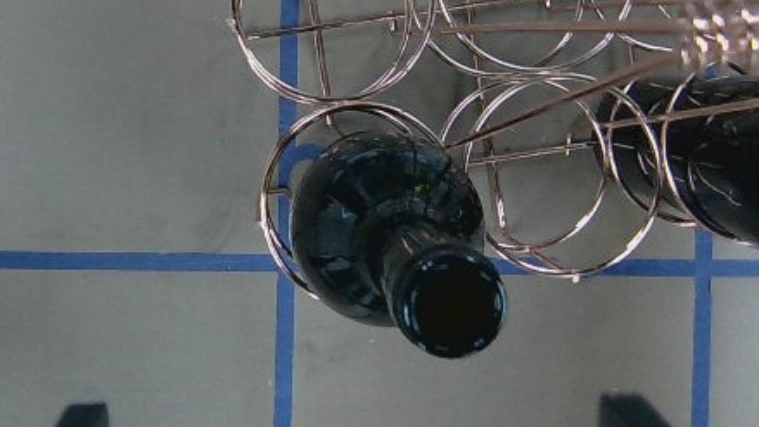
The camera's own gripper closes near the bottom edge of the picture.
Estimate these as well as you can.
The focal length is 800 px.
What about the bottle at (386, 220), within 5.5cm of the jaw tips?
no
